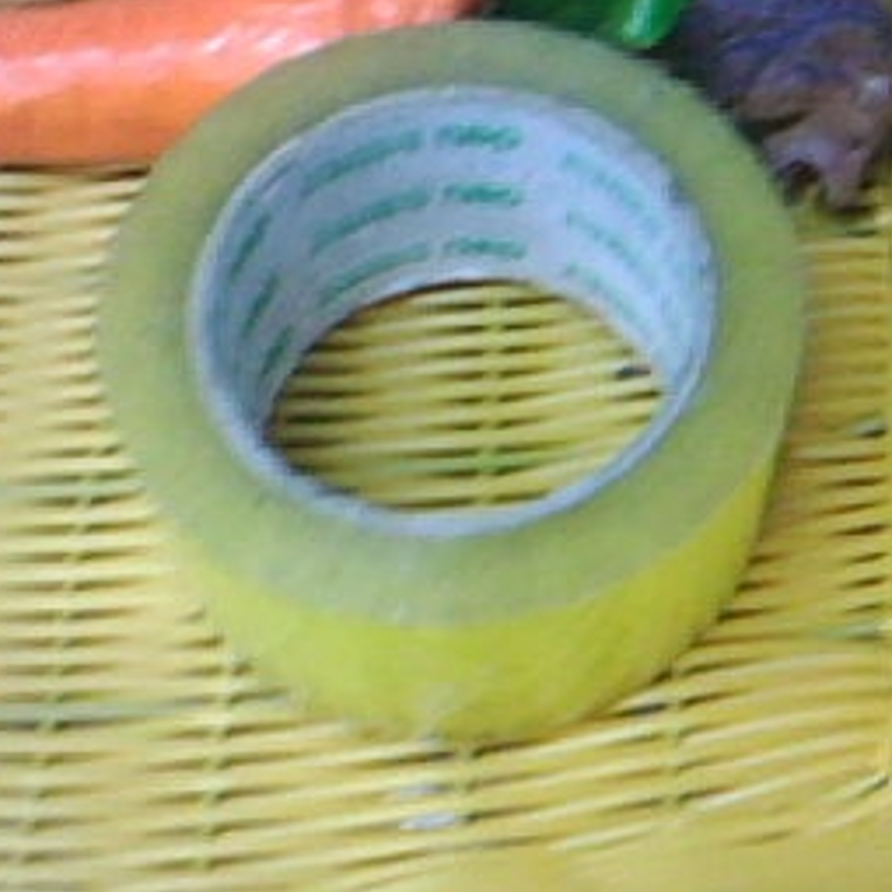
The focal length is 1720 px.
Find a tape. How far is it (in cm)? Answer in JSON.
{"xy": [313, 204], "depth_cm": 29.1}
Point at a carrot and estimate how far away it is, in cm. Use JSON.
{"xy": [78, 82], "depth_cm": 32.3}
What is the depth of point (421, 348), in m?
0.32
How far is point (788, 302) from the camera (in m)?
0.27
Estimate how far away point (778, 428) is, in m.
0.26
